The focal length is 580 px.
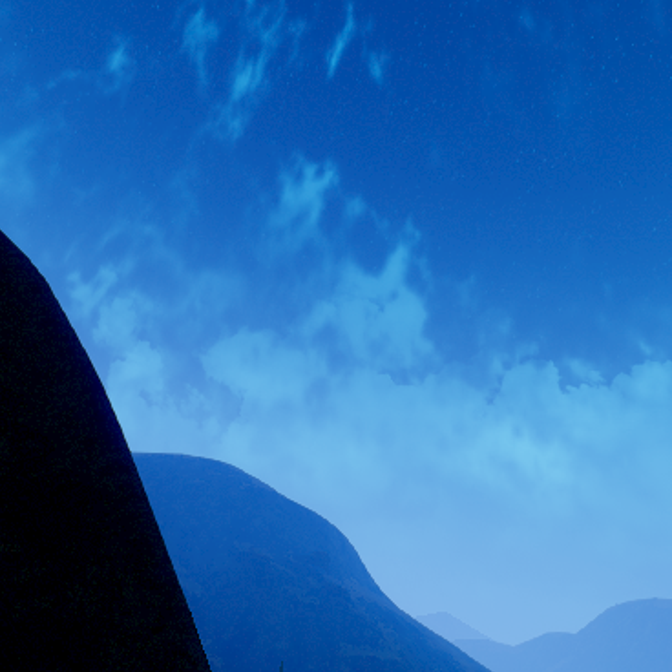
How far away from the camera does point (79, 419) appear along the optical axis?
12.2 meters

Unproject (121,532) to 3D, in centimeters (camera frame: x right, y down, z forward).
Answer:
(-395, 348, 1093)

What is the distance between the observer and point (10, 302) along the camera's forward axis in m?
12.2

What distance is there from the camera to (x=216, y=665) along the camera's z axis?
86246 mm

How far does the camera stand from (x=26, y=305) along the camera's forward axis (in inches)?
493

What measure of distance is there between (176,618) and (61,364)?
5644 millimetres

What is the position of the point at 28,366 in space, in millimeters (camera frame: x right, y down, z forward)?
(-6452, 590, 11837)

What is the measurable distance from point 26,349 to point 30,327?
60 centimetres

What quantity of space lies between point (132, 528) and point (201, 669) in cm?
258

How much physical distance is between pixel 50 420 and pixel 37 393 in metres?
0.64

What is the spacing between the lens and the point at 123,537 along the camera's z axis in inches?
428

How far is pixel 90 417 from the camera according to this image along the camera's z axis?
41.1ft

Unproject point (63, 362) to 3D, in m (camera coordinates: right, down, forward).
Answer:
(-6.10, 0.54, 12.68)

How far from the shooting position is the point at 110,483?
11625mm

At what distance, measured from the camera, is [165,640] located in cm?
1004

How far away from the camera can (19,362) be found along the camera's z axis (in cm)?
1168
